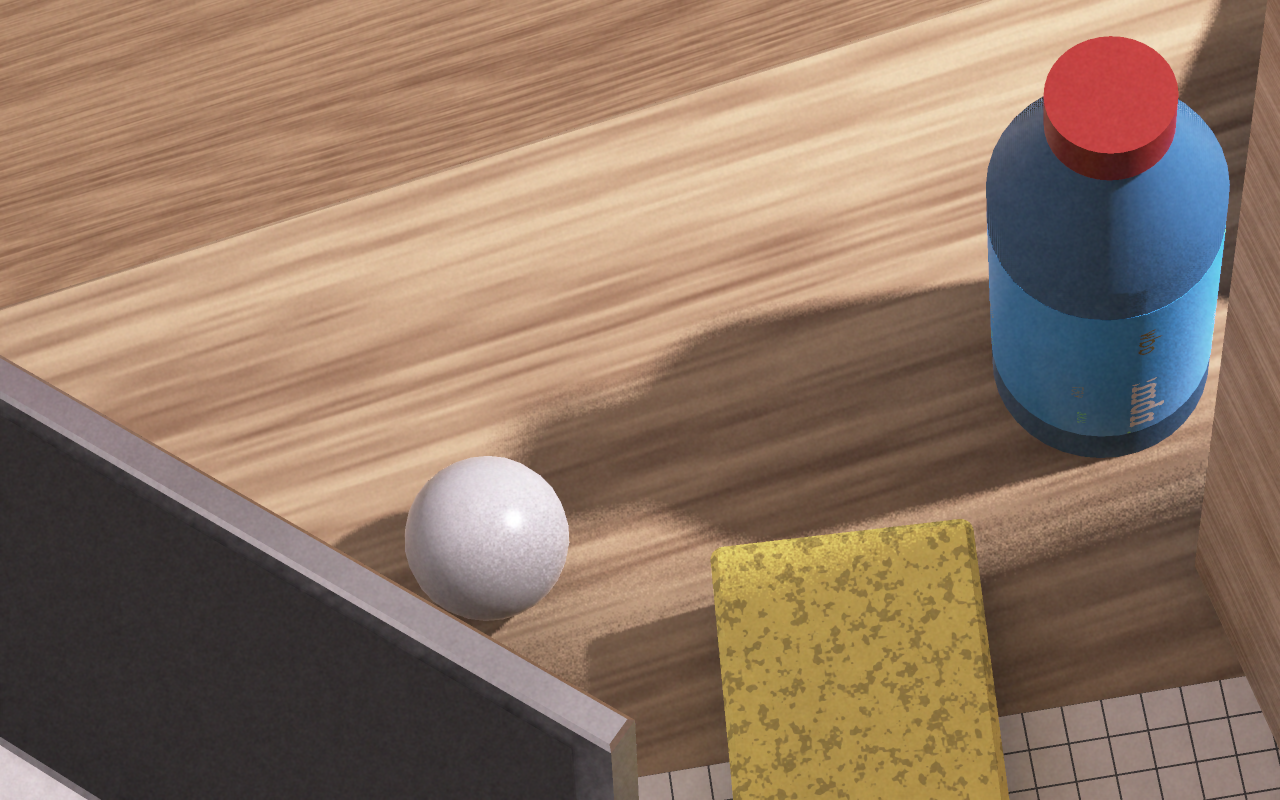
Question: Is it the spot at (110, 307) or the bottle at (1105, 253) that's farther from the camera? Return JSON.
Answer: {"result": "spot at (110, 307)"}

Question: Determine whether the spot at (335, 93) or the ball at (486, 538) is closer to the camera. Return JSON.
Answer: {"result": "ball at (486, 538)"}

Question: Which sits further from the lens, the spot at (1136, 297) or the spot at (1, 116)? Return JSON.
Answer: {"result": "spot at (1, 116)"}

